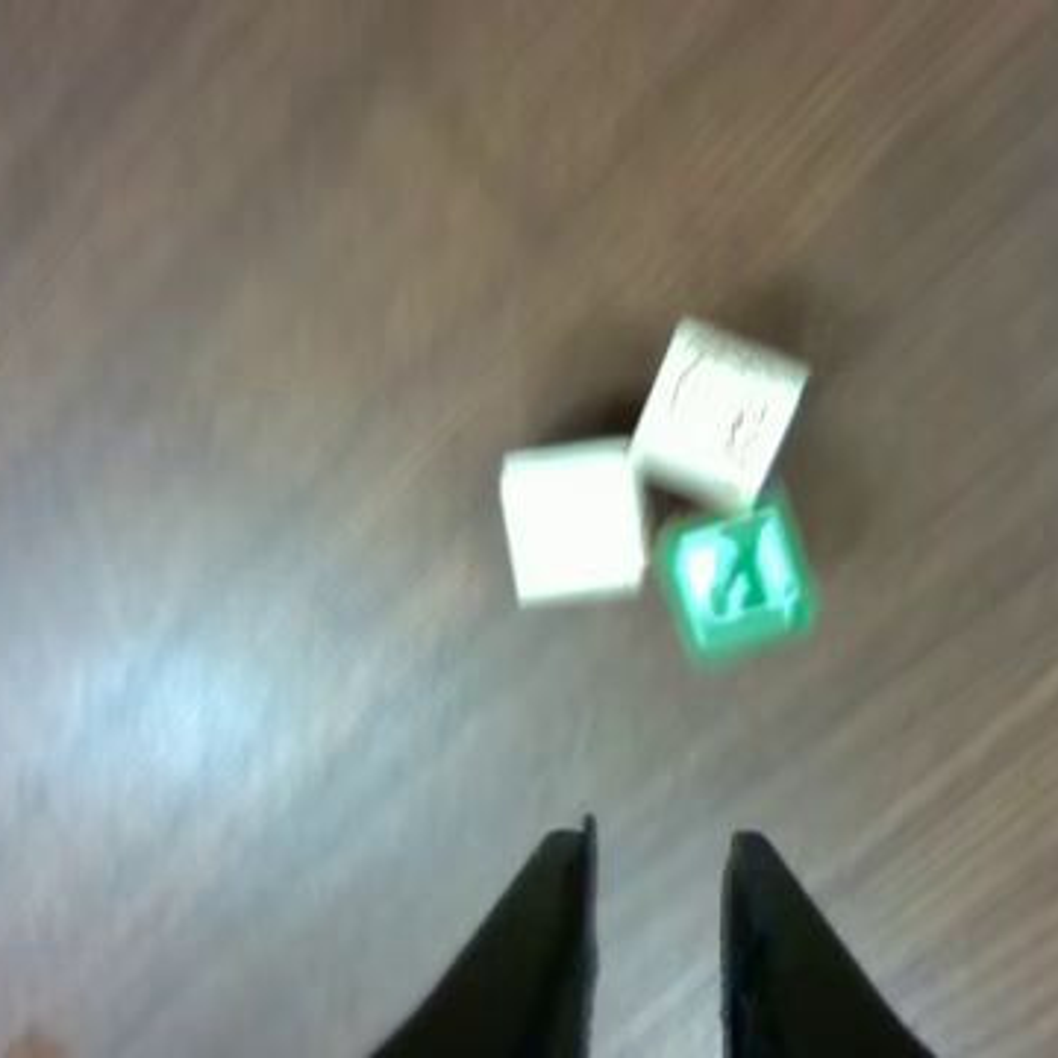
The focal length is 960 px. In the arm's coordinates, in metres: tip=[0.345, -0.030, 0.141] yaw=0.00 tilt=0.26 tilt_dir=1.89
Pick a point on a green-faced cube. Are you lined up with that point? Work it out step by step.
Green-faced cube: pixel (736, 574)
Where the gripper would land: (706, 580)
Gap right in the picture ≈ 0.007 m
Gap up in the picture ≈ 0.001 m
Picture right, in the arm's axes = (cos(yaw), sin(yaw)) = (cos(0.00), sin(0.00)) = (1.000, 0.000)
Picture up, in the arm's axes = (-sin(yaw), cos(yaw)) = (0.000, 1.000)
Move = gap right * picture right + gap up * picture up = 0.007 * (1.000, 0.000) + 0.001 * (0.000, 1.000) = (0.007, 0.001) m
New position = tip + move = (0.345, -0.030) + (0.007, 0.001) = (0.352, -0.029) m
Distance to move = sqrt(0.007^2 + 0.001^2) = 0.007 m
Lined up (within 0.02 m)? 0.007 < 0.02, so yes
